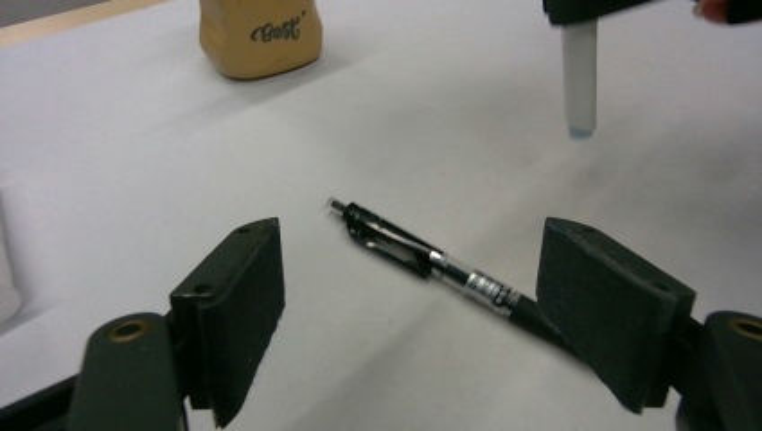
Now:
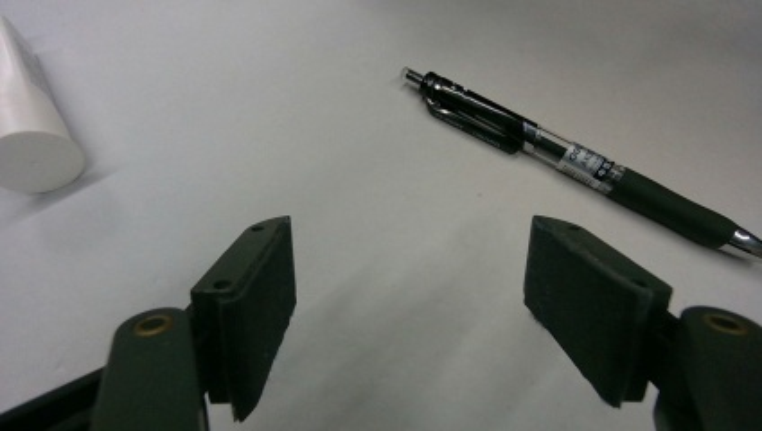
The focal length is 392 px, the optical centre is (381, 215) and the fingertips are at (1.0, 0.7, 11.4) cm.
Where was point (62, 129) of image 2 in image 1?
[6, 274]
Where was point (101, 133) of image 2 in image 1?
[46, 268]
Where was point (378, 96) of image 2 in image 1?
[306, 223]
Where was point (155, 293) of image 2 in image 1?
out of view
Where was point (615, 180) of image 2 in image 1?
[512, 305]
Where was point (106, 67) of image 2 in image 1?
[62, 200]
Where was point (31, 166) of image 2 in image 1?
out of view
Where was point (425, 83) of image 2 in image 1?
[347, 213]
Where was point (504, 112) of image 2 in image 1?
[414, 242]
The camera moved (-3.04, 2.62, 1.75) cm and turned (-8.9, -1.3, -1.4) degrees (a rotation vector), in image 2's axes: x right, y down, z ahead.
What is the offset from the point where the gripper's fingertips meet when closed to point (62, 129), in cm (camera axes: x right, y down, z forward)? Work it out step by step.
In image 1: (6, 274)
Lens distortion: small
Without the rotation = (6, 274) rotated by (8.9, 1.3, 1.4) degrees = (25, 203)
Parallax in y = 203 − 129 = 74 px
Pixels from centre = 203 − 215 = -12 px
Depth = (focal length × move down − pixels from centre × move ahead) ÷ parallax = (392 × 2.62 − (-12) × 1.75) ÷ 74 = (1027.04 − (-21)) ÷ 74 = 1048.04 ÷ 74 = 14.2 cm
Right of the camera ≈ -11.7 cm
Down from the camera ≈ -3.2 cm
From the fingertips = (right, down, depth) − fingertips = (-11.7, -3.2, 14.2) − (1.0, 0.7, 11.4) = (-12.7, -3.9, 2.8) cm
Between the fingers? no
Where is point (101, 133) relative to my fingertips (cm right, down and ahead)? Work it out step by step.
In image 1: (46, 268)
Lens distortion: small
Without the rotation = (46, 268) rotated by (8.9, 1.3, 1.4) degrees = (63, 199)
Parallax in y = 199 − 133 = 66 px
Pixels from centre = 199 − 215 = -16 px
Depth = (focal length × move down − pixels from centre × move ahead) ÷ parallax = (392 × 2.62 − (-16) × 1.75) ÷ 66 = (1027.04 − (-28)) ÷ 66 = 1055.04 ÷ 66 = 16.0 cm
Right of the camera = (x − centre x) × depth ÷ focal length = (101 − 381) × 16.0 ÷ 392 = -11.4 cm
Down from the camera = (y − centre y) × depth ÷ focal length = (133 − 215) × 16.0 ÷ 392 = -3.3 cm
From the fingertips = (right, down, depth) − fingertips = (-11.4, -3.3, 16.0) − (1.0, 0.7, 11.4) = (-12.4, -4.0, 4.6) cm
Between the fingers? no
